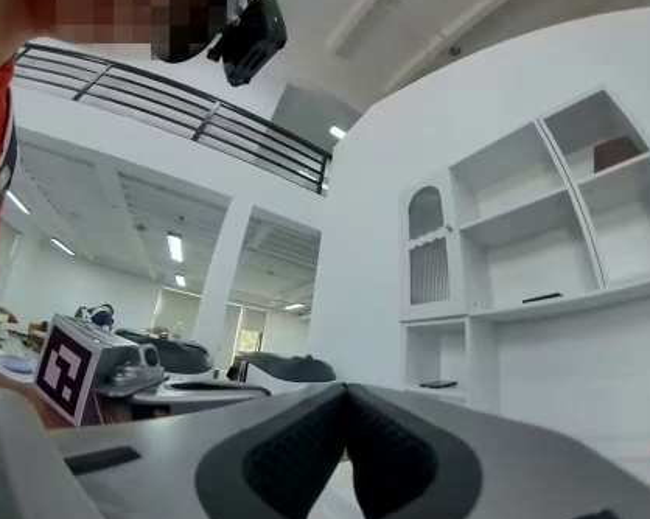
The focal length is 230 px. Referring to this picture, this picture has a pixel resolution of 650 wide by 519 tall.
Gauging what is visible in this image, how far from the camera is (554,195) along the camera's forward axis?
47.8 cm

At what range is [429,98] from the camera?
1431mm

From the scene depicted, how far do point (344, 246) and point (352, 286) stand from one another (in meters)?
0.387

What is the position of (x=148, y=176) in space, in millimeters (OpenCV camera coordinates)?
(-1590, -739, 1813)

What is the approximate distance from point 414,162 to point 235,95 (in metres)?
2.645

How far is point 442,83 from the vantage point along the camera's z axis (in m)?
1.356

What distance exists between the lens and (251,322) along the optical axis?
5.995 meters

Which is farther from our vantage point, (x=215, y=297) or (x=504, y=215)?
(x=215, y=297)

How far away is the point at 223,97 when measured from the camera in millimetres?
2539

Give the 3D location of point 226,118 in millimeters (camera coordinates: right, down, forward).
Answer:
(-1076, -1494, 2234)

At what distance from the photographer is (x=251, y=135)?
247.6 centimetres

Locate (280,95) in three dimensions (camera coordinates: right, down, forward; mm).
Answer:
(-684, -2375, 3021)

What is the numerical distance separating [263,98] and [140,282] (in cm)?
487.0

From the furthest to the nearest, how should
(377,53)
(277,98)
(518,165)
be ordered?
1. (377,53)
2. (277,98)
3. (518,165)

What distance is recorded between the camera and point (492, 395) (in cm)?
60.3

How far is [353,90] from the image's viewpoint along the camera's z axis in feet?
11.674

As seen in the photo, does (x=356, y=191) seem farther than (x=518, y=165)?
Yes

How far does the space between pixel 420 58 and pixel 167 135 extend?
4046mm

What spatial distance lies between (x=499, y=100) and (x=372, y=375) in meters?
1.664

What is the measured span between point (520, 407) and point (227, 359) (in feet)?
20.086

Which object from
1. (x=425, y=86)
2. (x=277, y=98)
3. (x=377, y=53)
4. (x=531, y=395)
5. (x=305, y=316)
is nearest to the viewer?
(x=531, y=395)

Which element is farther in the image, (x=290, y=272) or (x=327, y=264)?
(x=290, y=272)

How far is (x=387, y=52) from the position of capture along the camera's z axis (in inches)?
127.95
